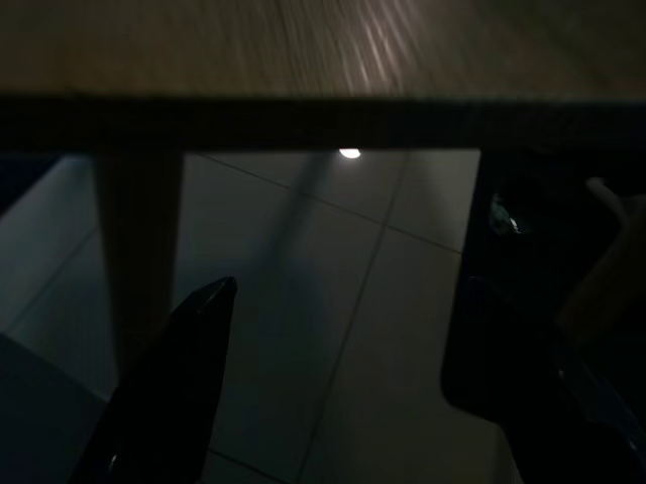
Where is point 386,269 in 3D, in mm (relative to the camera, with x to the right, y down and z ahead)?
(136, 58, 881)

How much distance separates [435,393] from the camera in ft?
2.52

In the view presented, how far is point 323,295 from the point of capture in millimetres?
830

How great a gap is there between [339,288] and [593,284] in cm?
46.7

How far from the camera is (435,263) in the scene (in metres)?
0.91

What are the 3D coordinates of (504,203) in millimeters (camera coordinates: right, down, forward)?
(437, -96, 974)

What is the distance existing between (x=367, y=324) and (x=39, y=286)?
62.3 cm

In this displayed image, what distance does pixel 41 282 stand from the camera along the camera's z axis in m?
0.74

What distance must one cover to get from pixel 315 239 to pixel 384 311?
0.21 m

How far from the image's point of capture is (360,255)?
2.908 ft

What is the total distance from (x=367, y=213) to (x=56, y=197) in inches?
25.87

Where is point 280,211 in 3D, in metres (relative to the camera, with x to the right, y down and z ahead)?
(-0.096, -0.070, 0.896)

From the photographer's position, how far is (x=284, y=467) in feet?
2.17

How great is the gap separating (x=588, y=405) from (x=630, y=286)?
19.15 inches

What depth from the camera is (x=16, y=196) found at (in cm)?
78.8

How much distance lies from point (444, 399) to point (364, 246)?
348 millimetres

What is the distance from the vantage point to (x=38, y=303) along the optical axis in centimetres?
71.5

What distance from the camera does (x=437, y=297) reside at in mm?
868
